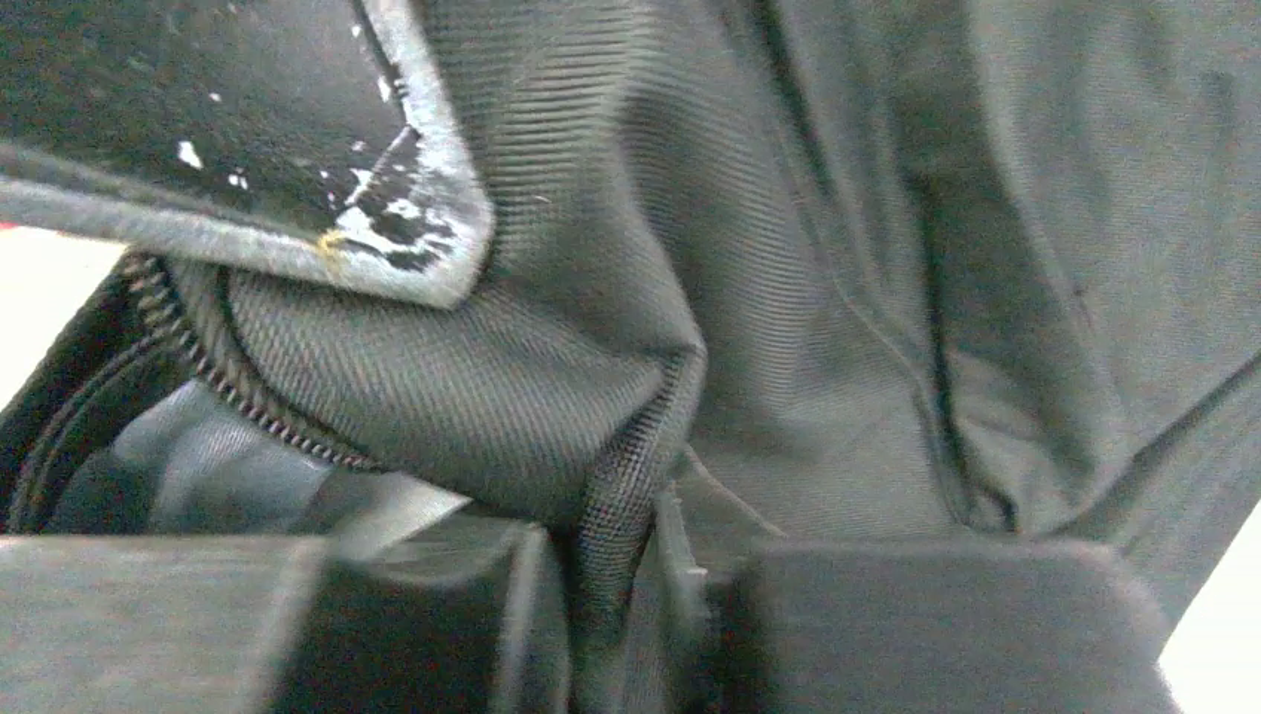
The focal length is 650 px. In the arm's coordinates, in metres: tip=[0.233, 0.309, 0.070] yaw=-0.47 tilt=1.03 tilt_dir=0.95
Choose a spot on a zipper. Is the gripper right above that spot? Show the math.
Zipper: at (243, 390)
Where the gripper would land: (617, 435)
Gap right in the image ≈ -0.055 m
Gap up in the image ≈ 0.003 m
Image right, in the arm's axes = (cos(yaw), sin(yaw)) = (cos(-0.47), sin(-0.47)) = (0.892, -0.453)
Image up, in the arm's axes = (-sin(yaw), cos(yaw)) = (0.453, 0.892)
Move = gap right × image right + gap up × image up = -0.055 × (0.892, -0.453) + 0.003 × (0.453, 0.892) = (-0.048, 0.028) m
New position = tip + move = (0.233, 0.309) + (-0.048, 0.028) = (0.185, 0.337) m
Length of the move = √((-0.048)² + 0.028²) = 0.056 m
Lined up (within 0.02 m)? 0.056 ≥ 0.02, so no
